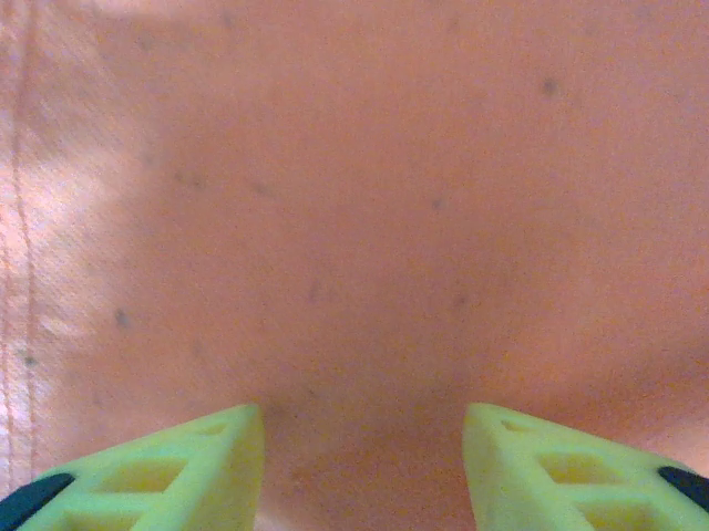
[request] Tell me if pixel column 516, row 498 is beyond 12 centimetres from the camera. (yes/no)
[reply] No.
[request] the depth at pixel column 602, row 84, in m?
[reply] Roughly 0.080 metres.
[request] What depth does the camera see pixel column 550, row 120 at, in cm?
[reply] Roughly 8.2 centimetres.
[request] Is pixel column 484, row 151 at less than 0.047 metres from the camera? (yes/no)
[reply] No.
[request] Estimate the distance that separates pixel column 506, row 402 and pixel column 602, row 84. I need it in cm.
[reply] Roughly 6.5 centimetres.
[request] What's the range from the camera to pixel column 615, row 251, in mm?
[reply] Roughly 86 millimetres.
